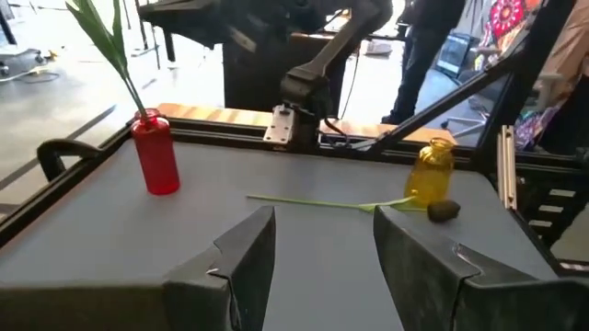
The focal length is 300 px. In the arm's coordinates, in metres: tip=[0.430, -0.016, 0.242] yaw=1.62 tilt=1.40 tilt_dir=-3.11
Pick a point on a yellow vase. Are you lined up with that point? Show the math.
Yellow vase: at (434, 170)
Spot straight below the gripper: below the image
Offset right in the image ≈ 0.217 m
Offset up in the image ≈ 0.317 m
Image right, in the arm's axes = (cos(yaw), sin(yaw)) = (cos(1.62), sin(1.62)) = (-0.049, 0.999)
Image up, in the arm's axes = (-sin(yaw), cos(yaw)) = (-0.999, -0.049)
Move = offset right · image right + offset up · image up = 0.217 · (-0.049, 0.999) + 0.317 · (-0.999, -0.049) = (-0.327, 0.201) m
New position = tip + move = (0.430, -0.016) + (-0.327, 0.201) = (0.103, 0.185) m
Length of the move = √((-0.327)² + 0.201²) = 0.384 m
Lined up (within 0.02 m)? 0.384 ≥ 0.02, so no
